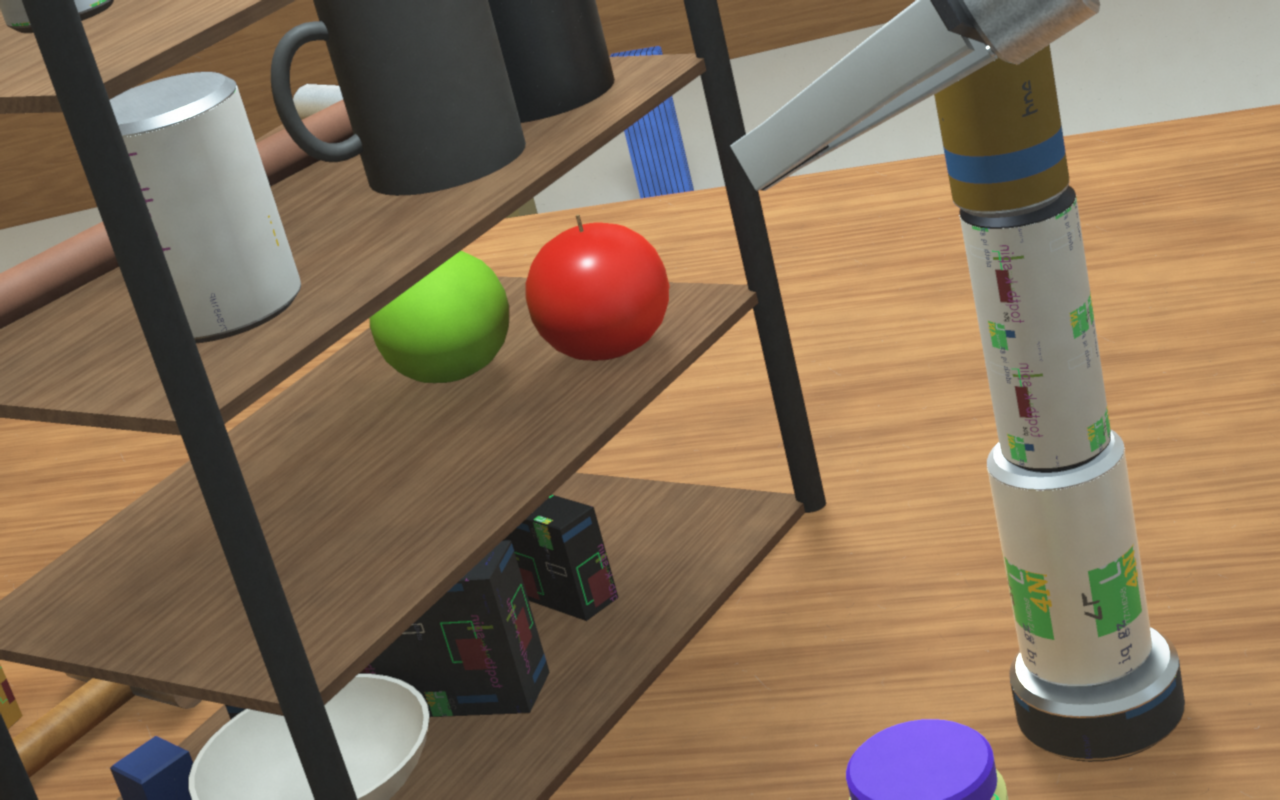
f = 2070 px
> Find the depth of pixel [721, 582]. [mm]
1257
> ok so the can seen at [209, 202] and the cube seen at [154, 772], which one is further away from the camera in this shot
cube
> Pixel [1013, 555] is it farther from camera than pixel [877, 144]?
No.
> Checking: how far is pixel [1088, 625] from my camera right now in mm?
1010
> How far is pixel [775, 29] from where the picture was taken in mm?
4647
